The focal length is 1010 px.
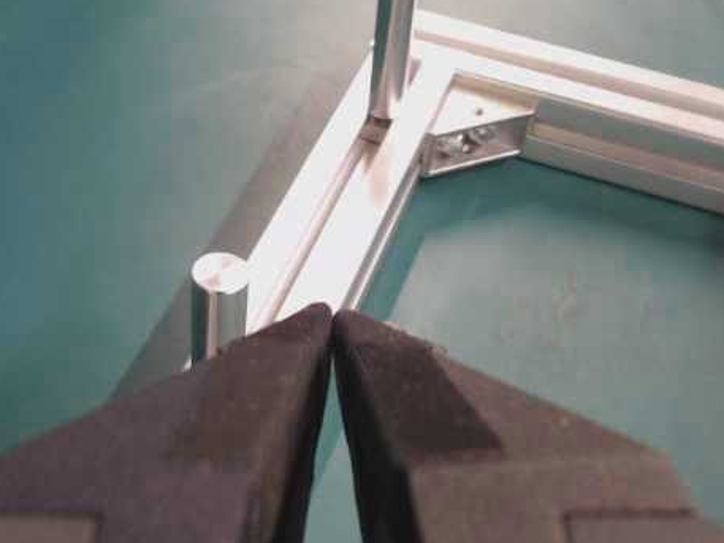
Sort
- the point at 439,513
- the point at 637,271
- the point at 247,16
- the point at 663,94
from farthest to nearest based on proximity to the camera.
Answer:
1. the point at 247,16
2. the point at 663,94
3. the point at 637,271
4. the point at 439,513

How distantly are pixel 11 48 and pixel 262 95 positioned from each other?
0.104 m

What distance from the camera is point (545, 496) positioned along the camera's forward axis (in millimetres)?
77

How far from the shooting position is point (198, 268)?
20.4 cm

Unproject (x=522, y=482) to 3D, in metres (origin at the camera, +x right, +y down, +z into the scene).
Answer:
(0.012, 0.016, 0.078)

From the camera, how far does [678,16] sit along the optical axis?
46.7 cm

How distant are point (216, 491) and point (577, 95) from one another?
1.003 feet

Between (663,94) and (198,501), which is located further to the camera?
(663,94)

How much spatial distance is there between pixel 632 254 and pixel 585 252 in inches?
0.65

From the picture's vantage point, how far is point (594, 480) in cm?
7.8

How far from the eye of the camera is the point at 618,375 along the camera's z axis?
0.310 metres

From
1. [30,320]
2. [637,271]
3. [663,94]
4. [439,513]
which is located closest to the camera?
[439,513]

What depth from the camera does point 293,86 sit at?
1.310ft

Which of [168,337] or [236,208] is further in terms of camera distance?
[236,208]

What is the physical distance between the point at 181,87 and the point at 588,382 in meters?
0.193

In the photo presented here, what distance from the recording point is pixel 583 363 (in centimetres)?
31.2

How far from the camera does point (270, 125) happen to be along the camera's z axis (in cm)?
38.0

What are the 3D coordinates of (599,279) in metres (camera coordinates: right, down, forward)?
(0.079, 0.003, 0.339)

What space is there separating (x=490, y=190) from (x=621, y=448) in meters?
0.287

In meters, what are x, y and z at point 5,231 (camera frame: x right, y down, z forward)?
(-0.117, -0.013, 0.326)

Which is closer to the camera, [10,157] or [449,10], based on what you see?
[10,157]

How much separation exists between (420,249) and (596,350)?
6.6 cm

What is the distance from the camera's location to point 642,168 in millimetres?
365
